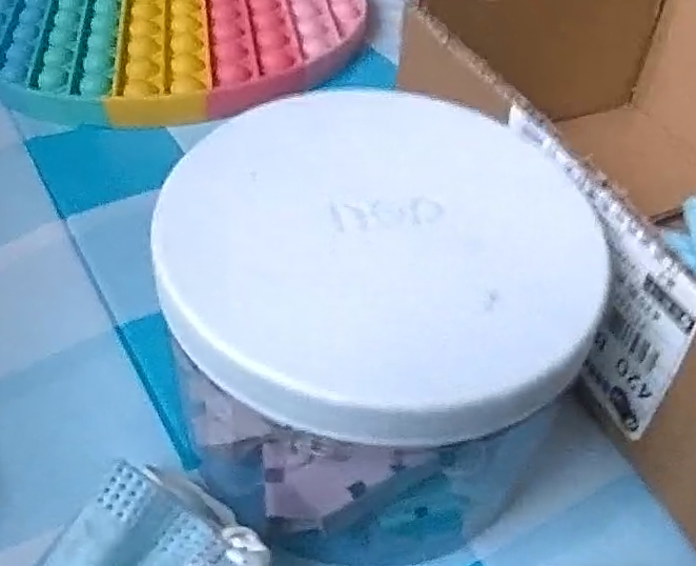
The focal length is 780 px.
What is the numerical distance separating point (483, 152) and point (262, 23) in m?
0.204

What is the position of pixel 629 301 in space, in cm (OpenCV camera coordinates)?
(6.9, 0.3, 18.4)

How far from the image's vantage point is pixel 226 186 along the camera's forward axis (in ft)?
0.556

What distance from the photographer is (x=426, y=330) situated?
0.146m

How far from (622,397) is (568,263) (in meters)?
0.056

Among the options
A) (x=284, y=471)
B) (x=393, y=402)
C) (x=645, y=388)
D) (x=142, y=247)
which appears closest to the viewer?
(x=393, y=402)

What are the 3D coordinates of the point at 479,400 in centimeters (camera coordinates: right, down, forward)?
(2.4, 2.0, 13.8)

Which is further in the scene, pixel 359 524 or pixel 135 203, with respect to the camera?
pixel 135 203

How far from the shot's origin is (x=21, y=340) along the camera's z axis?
226mm

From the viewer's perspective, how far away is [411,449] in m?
0.144

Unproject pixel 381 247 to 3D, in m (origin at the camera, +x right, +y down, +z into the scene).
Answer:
(0.007, -0.007, 0.160)

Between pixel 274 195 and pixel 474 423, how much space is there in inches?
2.57

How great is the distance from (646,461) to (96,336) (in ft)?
0.535

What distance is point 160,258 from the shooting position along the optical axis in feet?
0.507

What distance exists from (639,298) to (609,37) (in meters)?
0.154

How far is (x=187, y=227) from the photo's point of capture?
0.160 m

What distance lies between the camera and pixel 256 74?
0.318m

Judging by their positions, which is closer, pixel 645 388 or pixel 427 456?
pixel 427 456

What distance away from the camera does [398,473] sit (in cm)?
15.2

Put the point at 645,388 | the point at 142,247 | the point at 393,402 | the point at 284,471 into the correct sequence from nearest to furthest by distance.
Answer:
the point at 393,402
the point at 284,471
the point at 645,388
the point at 142,247

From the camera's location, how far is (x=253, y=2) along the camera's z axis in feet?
1.212

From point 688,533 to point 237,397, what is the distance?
124mm

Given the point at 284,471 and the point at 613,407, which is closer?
the point at 284,471
